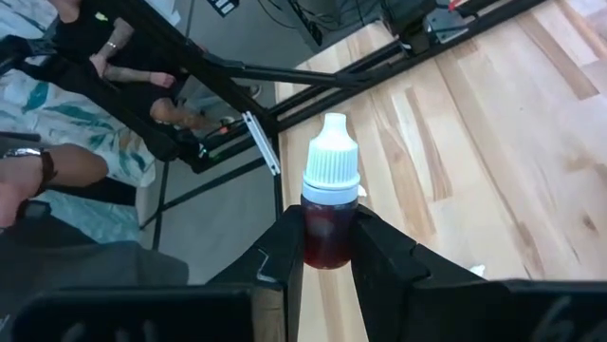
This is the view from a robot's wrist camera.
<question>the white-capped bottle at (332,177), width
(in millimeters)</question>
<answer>about 16 mm</answer>
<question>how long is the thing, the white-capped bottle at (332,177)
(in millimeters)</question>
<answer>about 48 mm</answer>
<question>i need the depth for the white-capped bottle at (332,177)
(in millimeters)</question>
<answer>about 89 mm</answer>
